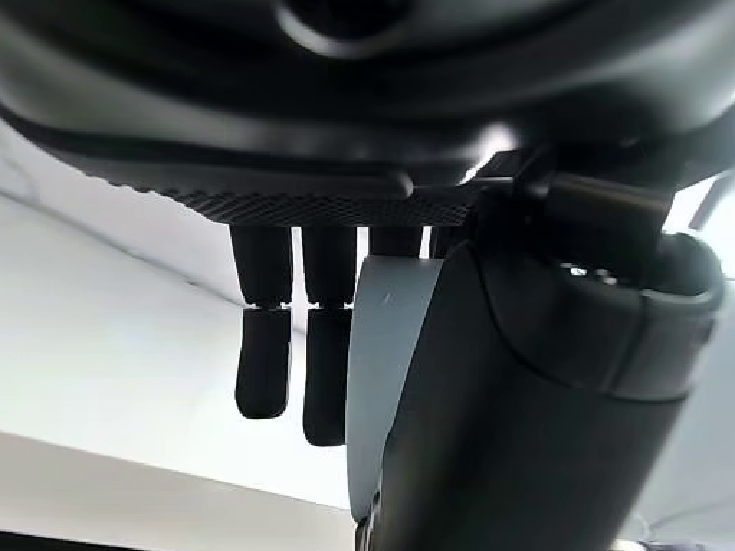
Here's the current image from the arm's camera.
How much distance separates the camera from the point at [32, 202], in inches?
23.7

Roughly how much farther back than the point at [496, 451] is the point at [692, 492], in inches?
0.9

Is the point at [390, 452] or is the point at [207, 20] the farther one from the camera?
point at [390, 452]

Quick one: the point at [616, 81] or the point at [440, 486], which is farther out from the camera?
point at [440, 486]

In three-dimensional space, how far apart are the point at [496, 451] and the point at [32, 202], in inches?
28.2

